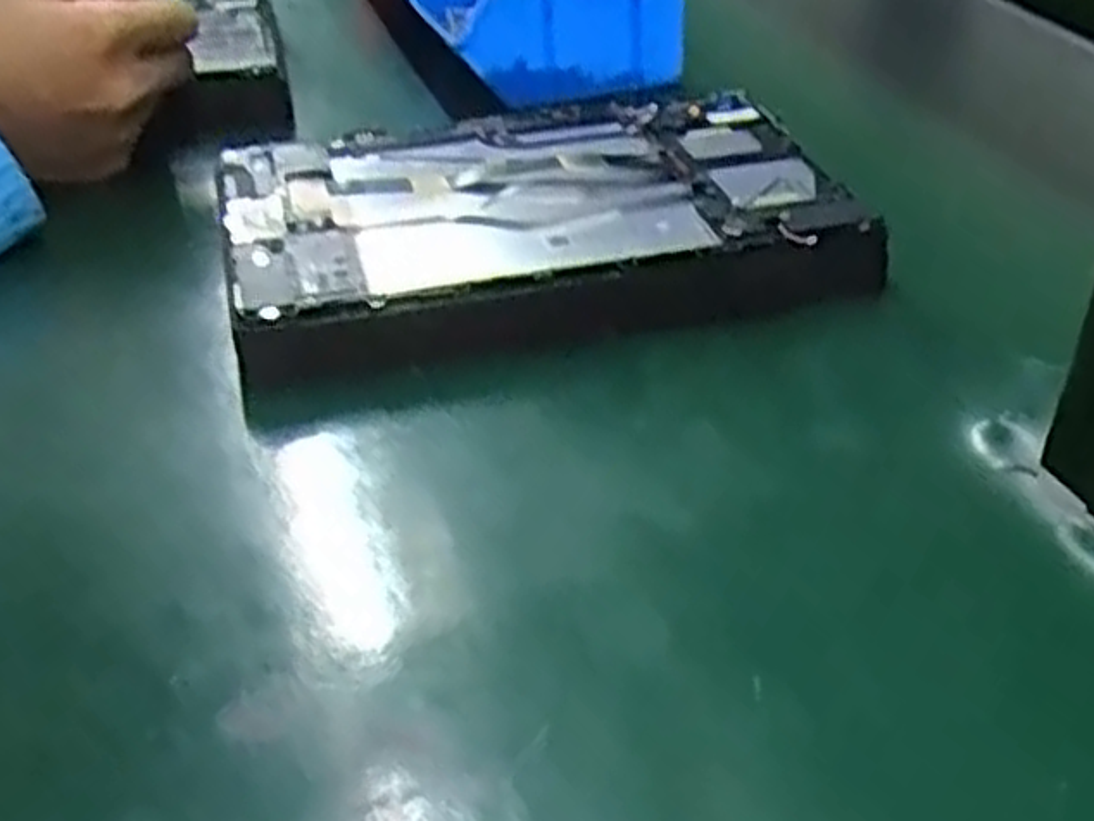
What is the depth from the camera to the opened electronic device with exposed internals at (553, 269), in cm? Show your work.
Edge pixels: (226, 302), (883, 220)
Physical size across the view ≈ 26.3 cm
Apparent size = √((883 - 226)² + (302 - 220)²) = 662 px
Focal length ≈ 1220 px
Distance from the camera = focal length · physical size / apparent size = 1220 · 26.3 / 662 = 48.5 cm
